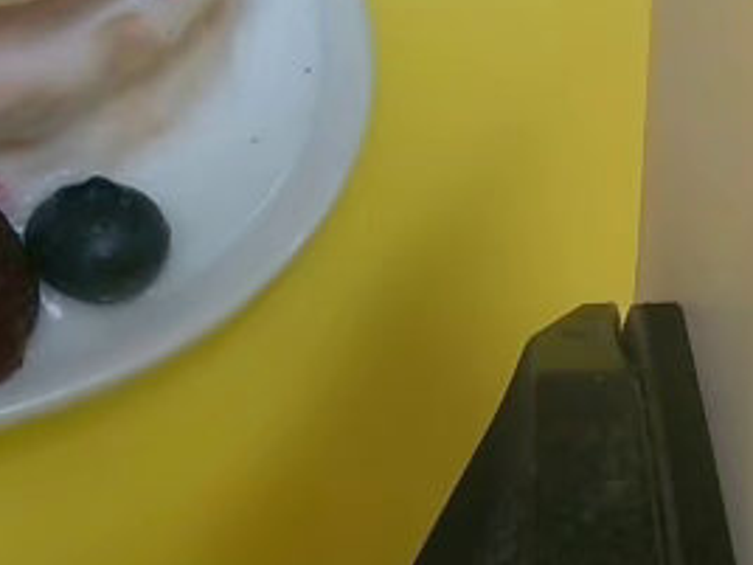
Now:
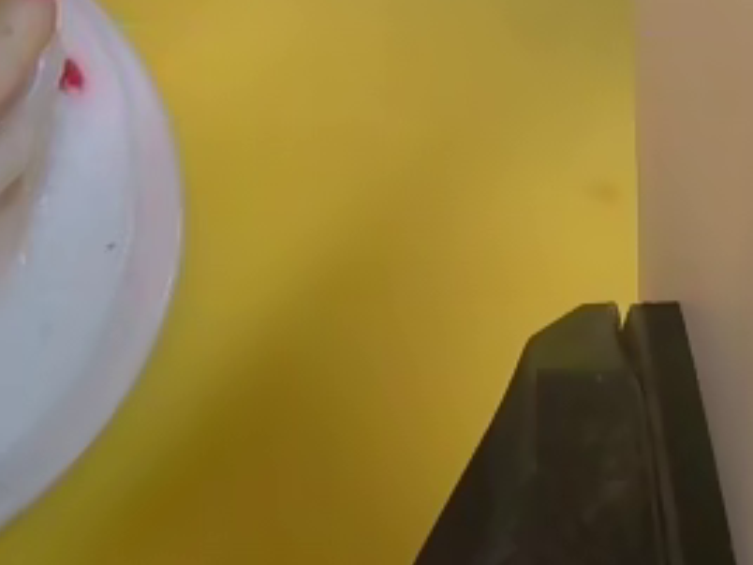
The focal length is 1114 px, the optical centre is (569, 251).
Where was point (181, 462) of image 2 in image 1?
[384, 287]
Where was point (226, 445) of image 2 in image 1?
[426, 272]
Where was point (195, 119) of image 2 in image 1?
out of view
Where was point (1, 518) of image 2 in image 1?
[231, 309]
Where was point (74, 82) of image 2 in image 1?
out of view
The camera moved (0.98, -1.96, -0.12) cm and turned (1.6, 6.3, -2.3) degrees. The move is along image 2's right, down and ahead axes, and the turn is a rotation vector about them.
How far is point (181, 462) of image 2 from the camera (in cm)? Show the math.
In image 1: (384, 287)
Lens distortion: small
Corrected for the turn = (384, 287) rotated by (-1.6, -6.3, 2.3) degrees = (253, 309)
Parallax in y = 309 - 462 = -153 px
Pixels from centre = 309 - 251 = 58 px
Depth = (focal length × move down - pixels from centre × move ahead) / parallax = (1114 × (-1.96) - 58 × (-0.12)) / (-153) = (-2183.44 - (-6.96)) / (-153) = -2176.48 / (-153) = 14.2 cm
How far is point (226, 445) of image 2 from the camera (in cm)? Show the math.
In image 1: (426, 272)
Lens distortion: small
Corrected for the turn = (426, 272) rotated by (-1.6, -6.3, 2.3) degrees = (298, 296)
Parallax in y = 296 - 445 = -149 px
Pixels from centre = 296 - 251 = 45 px
Depth = (focal length × move down - pixels from centre × move ahead) / parallax = (1114 × (-1.96) - 45 × (-0.12)) / (-149) = (-2183.44 - (-5.4)) / (-149) = -2178.04 / (-149) = 14.6 cm
